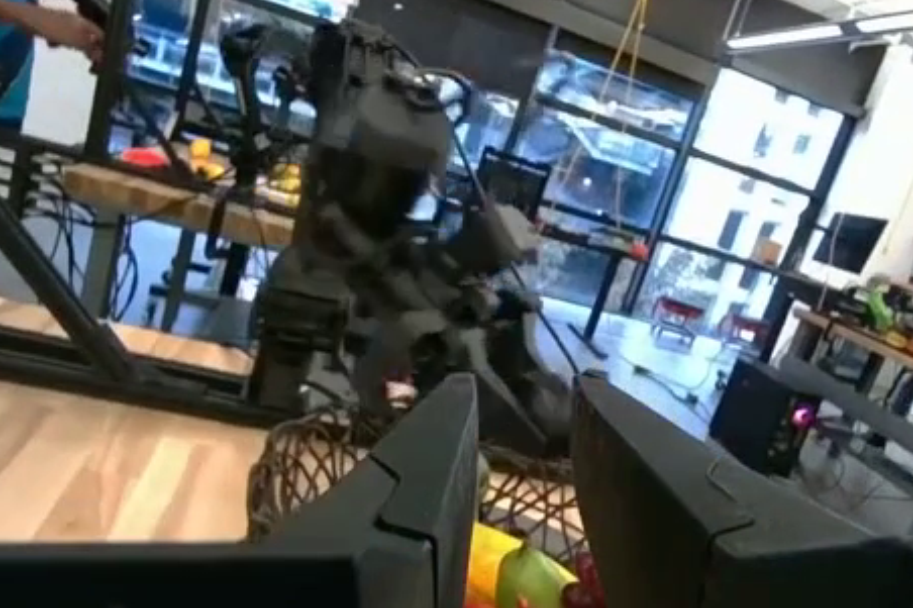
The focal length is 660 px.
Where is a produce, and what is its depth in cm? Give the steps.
Pixel: (530, 574)
Opposite edges: (497, 586), (562, 586)
Size in pixels = 562 - 497 = 65 px
Physical size ≈ 3.6 cm
Depth = focal length × physical size / size in pixels = 660 × 3.6 / 65 = 36.6 cm
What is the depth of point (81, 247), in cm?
156.5
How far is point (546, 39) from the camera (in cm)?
445.4
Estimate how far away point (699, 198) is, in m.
4.86
